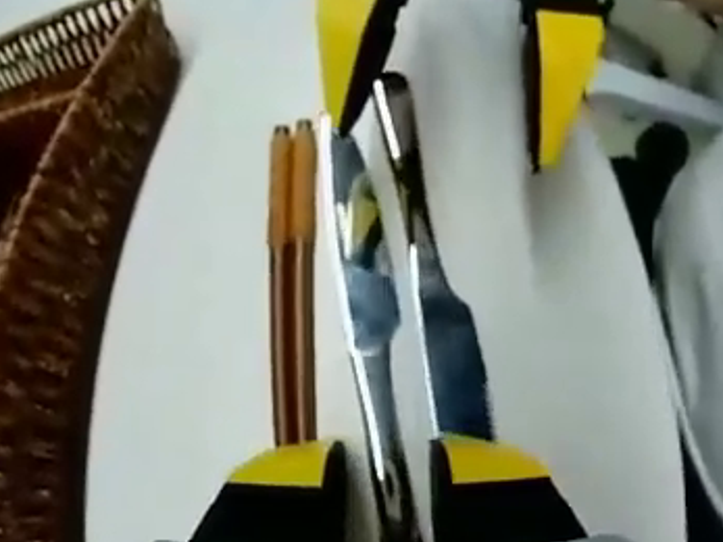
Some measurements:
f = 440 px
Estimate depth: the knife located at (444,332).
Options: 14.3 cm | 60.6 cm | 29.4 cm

14.3 cm

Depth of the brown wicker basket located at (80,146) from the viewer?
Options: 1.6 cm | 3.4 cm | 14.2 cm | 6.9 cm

14.2 cm

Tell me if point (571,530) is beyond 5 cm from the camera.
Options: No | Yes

Yes

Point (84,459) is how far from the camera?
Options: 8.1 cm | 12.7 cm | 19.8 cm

12.7 cm

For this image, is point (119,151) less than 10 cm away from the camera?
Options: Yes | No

No

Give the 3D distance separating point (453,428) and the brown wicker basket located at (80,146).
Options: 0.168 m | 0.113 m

0.168 m

